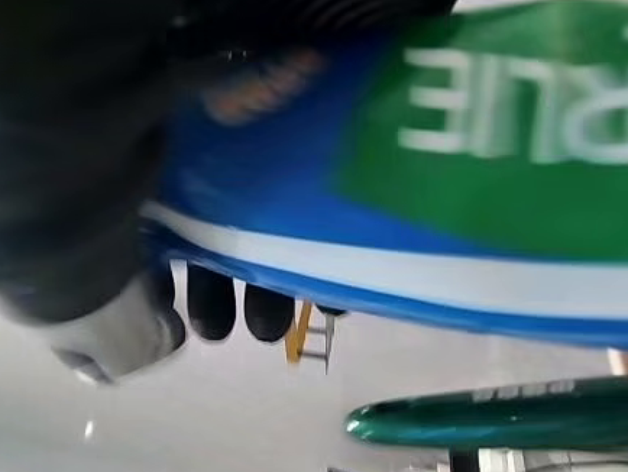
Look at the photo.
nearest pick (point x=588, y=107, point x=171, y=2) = point x=171, y=2
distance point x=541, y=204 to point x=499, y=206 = 0.7 centimeters
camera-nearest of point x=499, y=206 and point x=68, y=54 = point x=68, y=54
